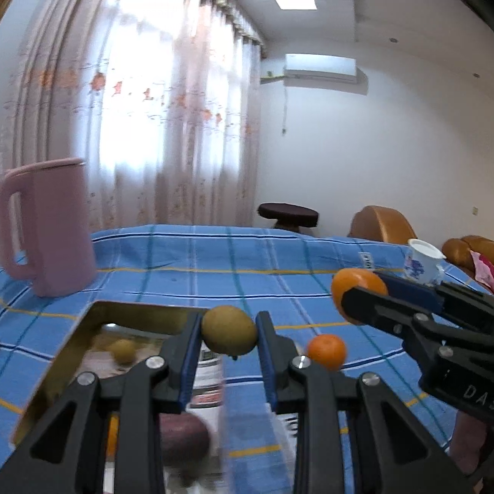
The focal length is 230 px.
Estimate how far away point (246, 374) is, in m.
0.21
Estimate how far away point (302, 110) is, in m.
2.10
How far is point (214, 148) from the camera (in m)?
1.74
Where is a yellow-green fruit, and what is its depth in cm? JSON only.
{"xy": [230, 330], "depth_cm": 10.3}
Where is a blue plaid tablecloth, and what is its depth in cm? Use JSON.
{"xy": [216, 274], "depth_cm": 41.0}
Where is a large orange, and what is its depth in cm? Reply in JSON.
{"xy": [357, 277], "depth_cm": 11.9}
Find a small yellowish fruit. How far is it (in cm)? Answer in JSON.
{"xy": [124, 352], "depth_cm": 20.4}
